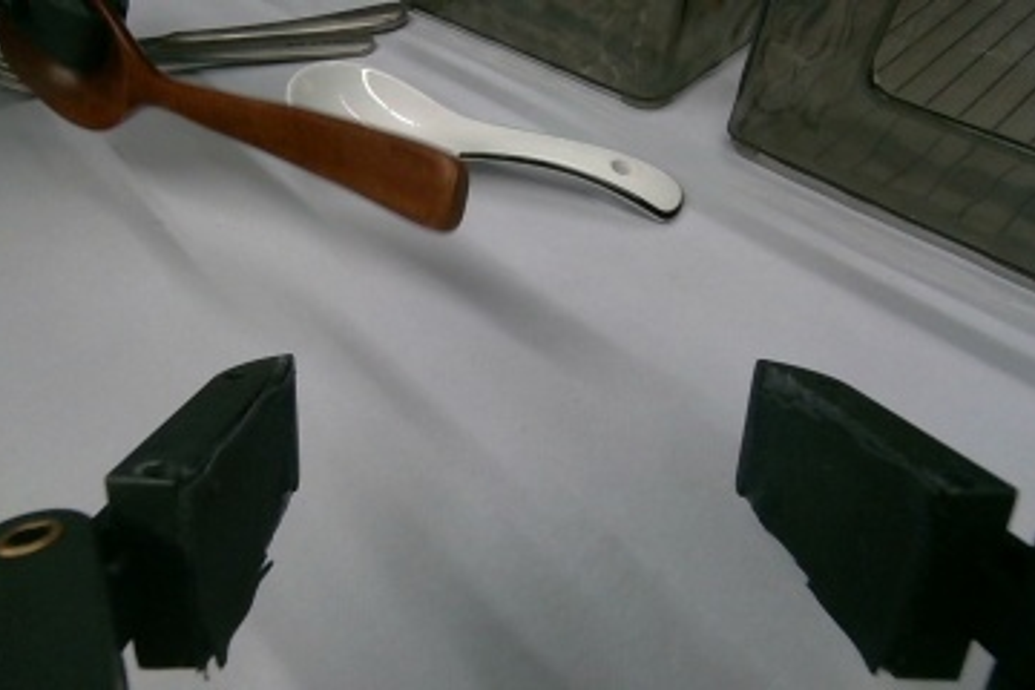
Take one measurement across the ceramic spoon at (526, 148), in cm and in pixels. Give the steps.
Actual span ≈ 13.5 cm
Opposite edges: (297, 74), (682, 200)
Span in the image = √((682 - 297)² + (200 - 74)²) = 405 px
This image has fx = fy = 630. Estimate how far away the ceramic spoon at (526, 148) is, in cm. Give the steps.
Distance from the camera = focal length × actual span / span in the image = 630 × 13.5 / 405 = 21.0 cm
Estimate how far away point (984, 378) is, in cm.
14.3
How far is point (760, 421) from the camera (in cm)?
8.6
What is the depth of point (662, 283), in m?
0.17
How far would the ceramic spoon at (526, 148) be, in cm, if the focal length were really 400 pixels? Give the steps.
Distance from the camera = focal length × actual span / span in the image = 400 × 13.5 / 405 = 13.3 cm
